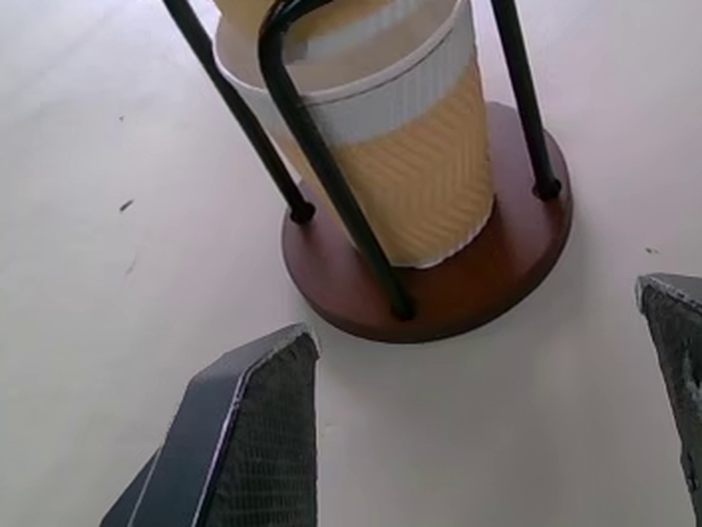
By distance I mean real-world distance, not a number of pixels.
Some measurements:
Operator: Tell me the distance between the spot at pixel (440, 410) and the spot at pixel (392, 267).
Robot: Looks like 4.5 cm.
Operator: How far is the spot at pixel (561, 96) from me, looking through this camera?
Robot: 29.4 cm from the camera.
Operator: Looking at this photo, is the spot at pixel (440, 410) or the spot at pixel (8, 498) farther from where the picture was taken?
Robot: Farther: the spot at pixel (8, 498)
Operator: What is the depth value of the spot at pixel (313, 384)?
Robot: Estimated at 10.4 cm.
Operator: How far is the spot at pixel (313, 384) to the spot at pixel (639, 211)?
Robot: Roughly 18.4 cm in a straight line.
